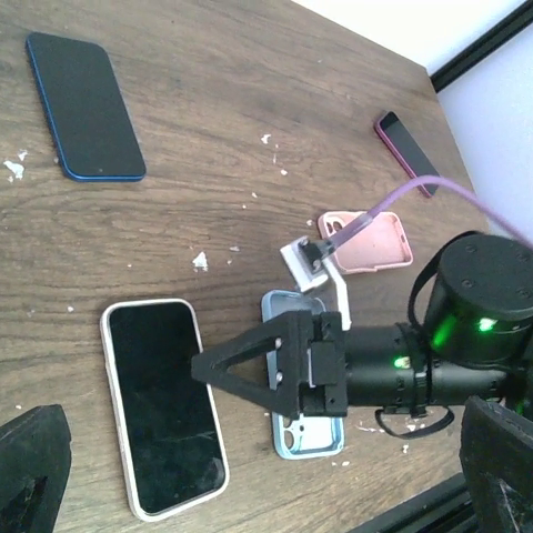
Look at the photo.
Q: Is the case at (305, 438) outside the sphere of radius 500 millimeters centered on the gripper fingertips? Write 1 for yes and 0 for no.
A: 0
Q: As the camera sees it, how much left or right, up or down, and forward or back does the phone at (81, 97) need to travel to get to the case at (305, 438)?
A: right: 197 millimeters, down: 301 millimeters and forward: 12 millimeters
